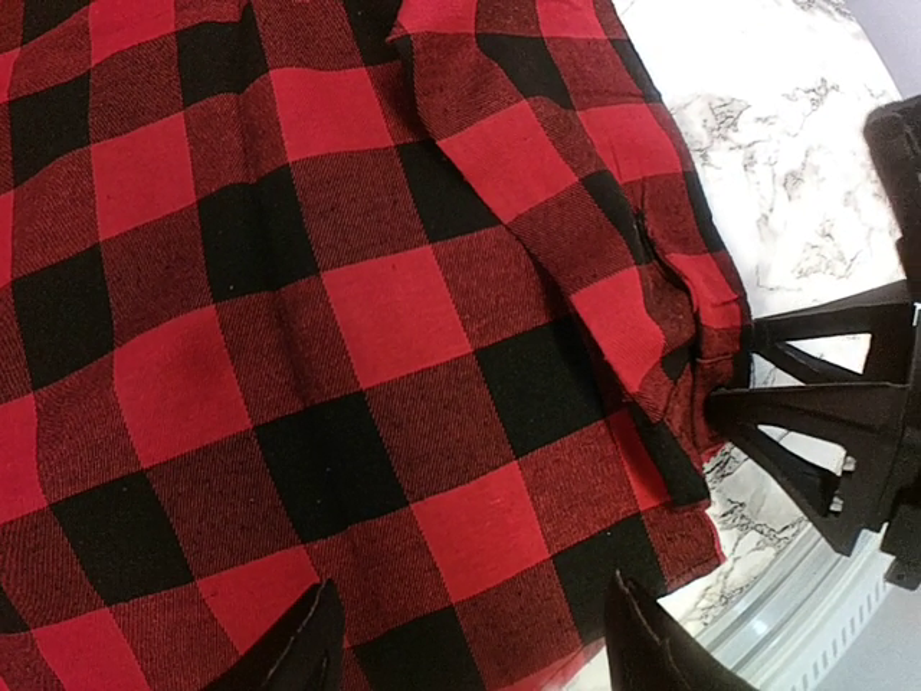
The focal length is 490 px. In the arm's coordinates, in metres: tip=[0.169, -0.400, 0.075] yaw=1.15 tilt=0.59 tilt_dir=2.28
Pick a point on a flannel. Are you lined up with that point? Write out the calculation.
Flannel: pixel (371, 301)
Going straight down, the gripper lands at: (425, 536)
Gap right in the picture ≈ -0.016 m
Gap up in the picture ≈ 0.076 m
Picture right, in the arm's axes = (cos(yaw), sin(yaw)) = (cos(1.15), sin(1.15)) = (0.408, 0.913)
Picture up, in the arm's axes = (-sin(yaw), cos(yaw)) = (-0.913, 0.408)
Move = gap right × picture right + gap up × picture up = -0.016 × (0.408, 0.913) + 0.076 × (-0.913, 0.408) = (-0.076, 0.016) m
Target = tip + move = (0.169, -0.400) + (-0.076, 0.016) = (0.093, -0.384) m
Length of the move = √((-0.076)² + 0.016²) = 0.078 m
Lined up (within 0.02 m)? 0.078 ≥ 0.02, so no
